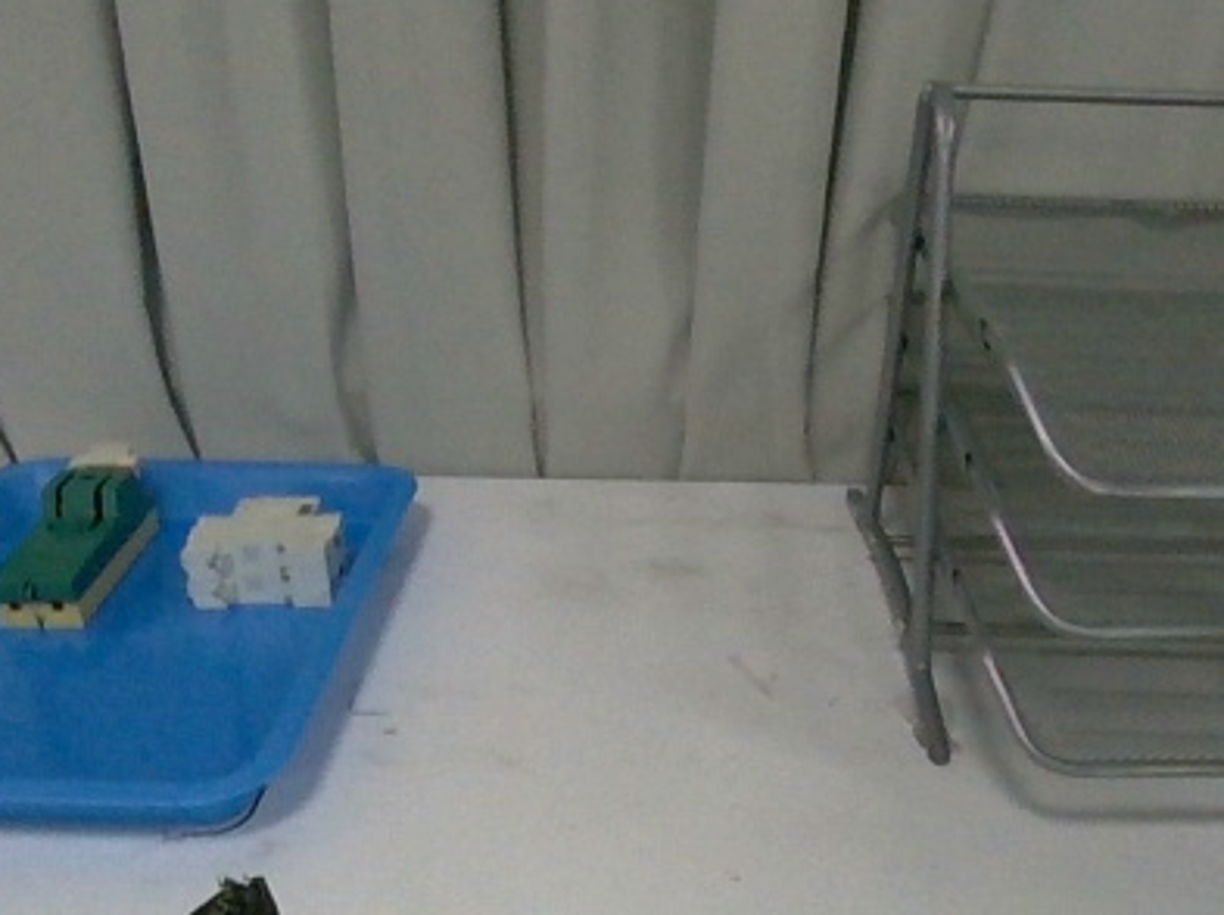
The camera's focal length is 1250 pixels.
Prompt: Which side of the image, left or right, is nearer to the white block component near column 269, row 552?
Response: Left

Prompt: If the camera swivels sideways, in which direction, left or right, is the white block component lost before it is ever centred?
Response: Right

